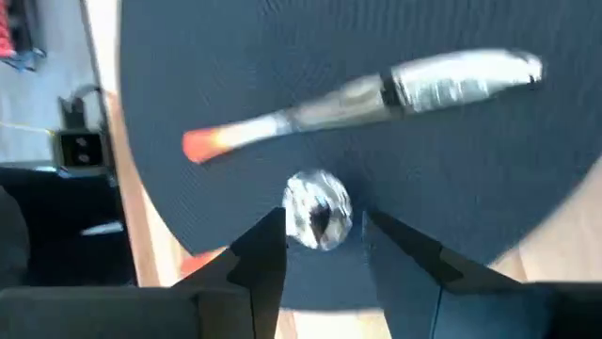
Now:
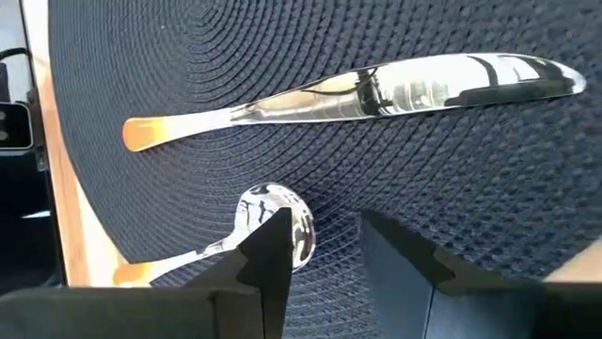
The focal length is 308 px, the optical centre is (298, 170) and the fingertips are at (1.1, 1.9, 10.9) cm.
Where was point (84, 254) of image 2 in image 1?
[152, 255]
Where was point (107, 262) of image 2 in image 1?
[172, 258]
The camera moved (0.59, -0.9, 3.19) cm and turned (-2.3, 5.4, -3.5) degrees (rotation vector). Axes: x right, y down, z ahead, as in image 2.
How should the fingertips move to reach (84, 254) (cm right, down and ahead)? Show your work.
Same point in image 1: (152, 255)
Lens distortion: small
With the camera's turn undone = (152, 255) rotated by (2.3, -5.4, 3.5) degrees = (112, 236)
Disparity in x = 112 − 84 = 28 px
Pixels from centre = 112 − 298 = -186 px
Depth = (focal length × move right − pixels from centre × move ahead) / disparity = (308 × 0.59 − (-186) × 3.19) / 28 = (181.72 − (-593.34)) / 28 = 775.06 / 28 = 27.7 cm
Right of the camera ≈ -19.6 cm
Down from the camera ≈ 7.7 cm
From the fingertips = (right, down, depth) − fingertips = (-19.6, 7.7, 27.7) − (1.1, 1.9, 10.9) = (-20.7, 5.8, 16.8) cm
Between the fingers? no
